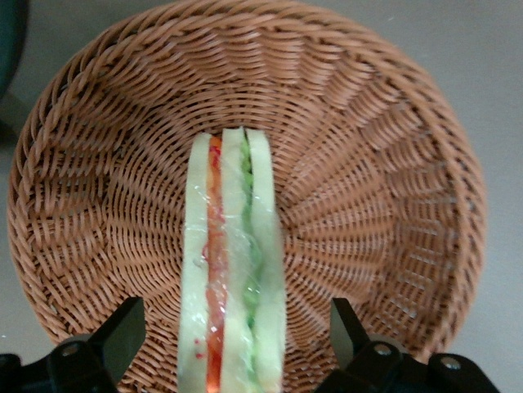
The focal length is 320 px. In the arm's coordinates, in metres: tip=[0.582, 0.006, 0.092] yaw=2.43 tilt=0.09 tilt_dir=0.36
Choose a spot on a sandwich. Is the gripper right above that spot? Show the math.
Sandwich: at (233, 279)
Where the gripper would land: (240, 302)
Gap right in the image ~ -0.002 m
Gap up in the image ~ 0.018 m
Image right, in the arm's axes = (cos(yaw), sin(yaw)) = (cos(2.43), sin(2.43)) = (-0.757, 0.653)
Image up, in the arm's axes = (-sin(yaw), cos(yaw)) = (-0.653, -0.757)
Move = gap right * image right + gap up * image up = -0.002 * (-0.757, 0.653) + 0.018 * (-0.653, -0.757) = (-0.010, -0.015) m
New position = tip + move = (0.582, 0.006) + (-0.010, -0.015) = (0.572, -0.009) m
Length of the move = sqrt((-0.010)**2 + (-0.015)**2) = 0.018 m
Lined up (within 0.02 m)? 0.018 < 0.02, so yes
